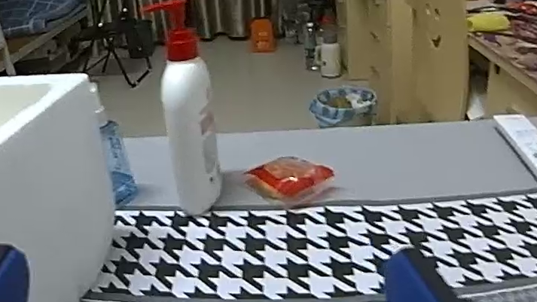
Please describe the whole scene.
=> A grey table with a black and white houndstooth runner holds a white pump bottle with a red top, a clear blue bottle and a small red packet, with a white box at the left. Behind it is a room with a lined waste bin, a tripod, wooden furniture and some bottles on the floor. Blue parts, probably the gripper's fingers, show at the bottom edge.
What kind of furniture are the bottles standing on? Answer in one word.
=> Table
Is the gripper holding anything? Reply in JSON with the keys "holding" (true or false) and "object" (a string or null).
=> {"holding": false, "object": null}
How much length does the red snack packet near 290,177 have, in centimetres? Reply in plain English.
=> From one end to the other, the red snack packet near 290,177 is roughly 8.0 centimetres.
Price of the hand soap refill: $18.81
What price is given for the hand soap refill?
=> The hand soap refill is priced at $18.81.
